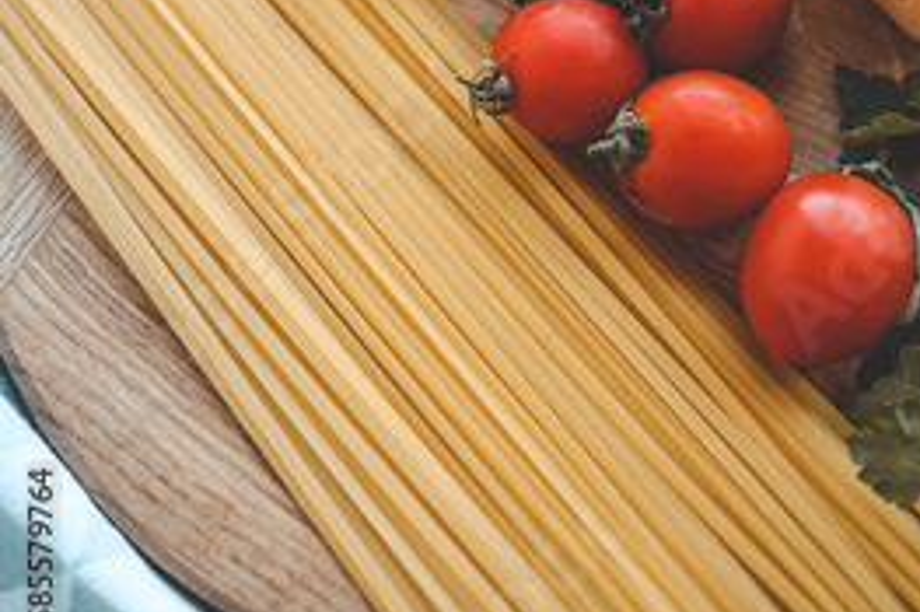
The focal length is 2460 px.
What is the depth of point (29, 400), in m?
0.45
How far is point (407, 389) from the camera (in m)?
0.44
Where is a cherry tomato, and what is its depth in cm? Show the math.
Pixel: (697, 152)
Edges: (592, 148), (788, 152)
Span in the image = sqrt((788 - 592)^2 + (152 - 148)^2) = 196 px
Real span: about 3.6 cm
Distance = focal length * real span / span in the image = 2460 * 3.6 / 196 = 45.2 cm
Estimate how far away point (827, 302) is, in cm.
43.5
